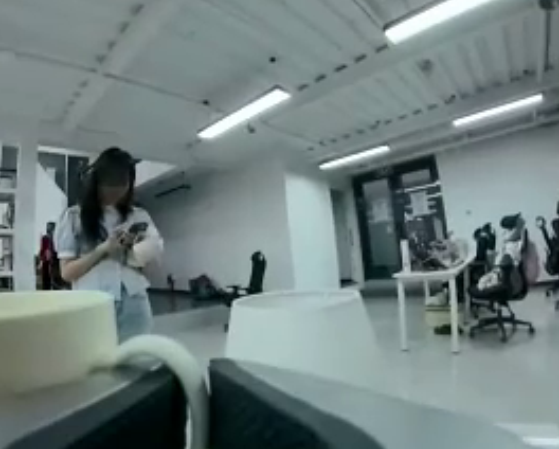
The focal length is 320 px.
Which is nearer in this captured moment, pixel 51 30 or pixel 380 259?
pixel 51 30

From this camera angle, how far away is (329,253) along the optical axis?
20.810 ft

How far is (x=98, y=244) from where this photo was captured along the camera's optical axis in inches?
50.37

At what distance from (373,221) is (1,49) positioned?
6233 millimetres

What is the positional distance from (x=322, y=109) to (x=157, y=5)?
115.34 inches

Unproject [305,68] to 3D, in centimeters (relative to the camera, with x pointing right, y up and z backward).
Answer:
(34.4, 167.7, -332.9)

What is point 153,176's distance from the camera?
5.514m

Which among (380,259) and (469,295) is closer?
(469,295)

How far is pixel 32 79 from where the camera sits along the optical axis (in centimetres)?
239.3

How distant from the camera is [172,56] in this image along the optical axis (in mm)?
2689

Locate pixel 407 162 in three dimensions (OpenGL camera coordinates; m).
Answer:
(2.416, 1.126, -6.007)

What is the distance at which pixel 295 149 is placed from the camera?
591.5 cm

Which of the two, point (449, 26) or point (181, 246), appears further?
point (181, 246)

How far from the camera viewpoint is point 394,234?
6.105 metres

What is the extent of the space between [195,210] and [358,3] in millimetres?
4960

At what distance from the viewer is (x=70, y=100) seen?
117.86 inches

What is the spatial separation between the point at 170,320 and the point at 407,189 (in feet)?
15.781

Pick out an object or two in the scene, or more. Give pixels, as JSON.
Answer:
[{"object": "cup", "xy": [1, 344]}]
